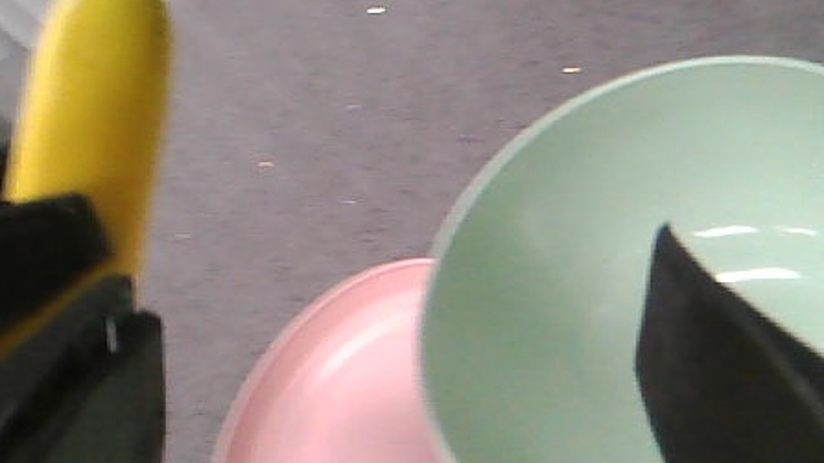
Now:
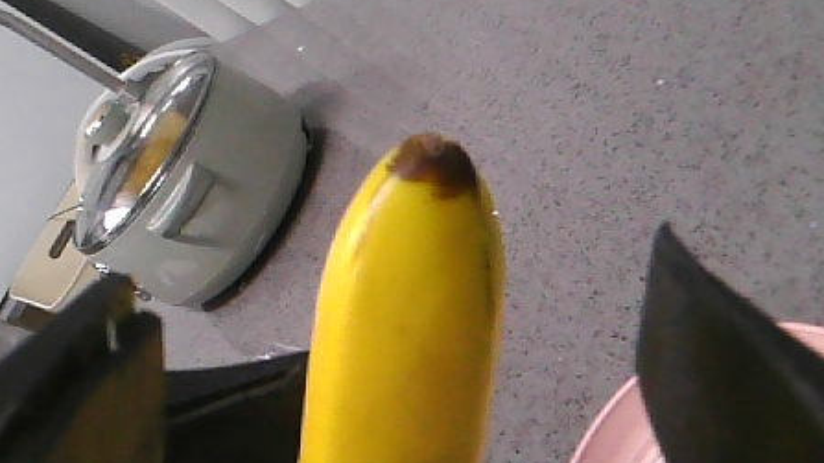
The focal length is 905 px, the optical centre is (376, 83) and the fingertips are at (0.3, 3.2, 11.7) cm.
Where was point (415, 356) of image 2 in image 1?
[101, 91]
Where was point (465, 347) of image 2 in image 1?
[138, 90]
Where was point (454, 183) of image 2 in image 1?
out of view
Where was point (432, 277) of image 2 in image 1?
[116, 33]
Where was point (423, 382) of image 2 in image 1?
[106, 111]
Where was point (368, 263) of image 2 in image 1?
[72, 16]
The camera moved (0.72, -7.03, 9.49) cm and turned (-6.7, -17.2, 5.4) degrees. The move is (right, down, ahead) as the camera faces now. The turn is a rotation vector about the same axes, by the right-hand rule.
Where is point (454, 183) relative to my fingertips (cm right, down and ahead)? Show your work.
Same point in image 1: out of view, so can't triangulate
Depth ≈ 16.5 cm
Right of the camera = (x - centre x) · depth / focal length = (454 - 376) · 16.5 / 905 = 1.4 cm
Down from the camera = (y - centre y) · depth / focal length = (183 - 83) · 16.5 / 905 = 1.8 cm
From the fingertips = (right, down, depth) - fingertips = (1.4, 1.8, 16.5) - (0.3, 3.2, 11.7) = (1.1, -1.4, 4.8) cm
Between the fingers? no
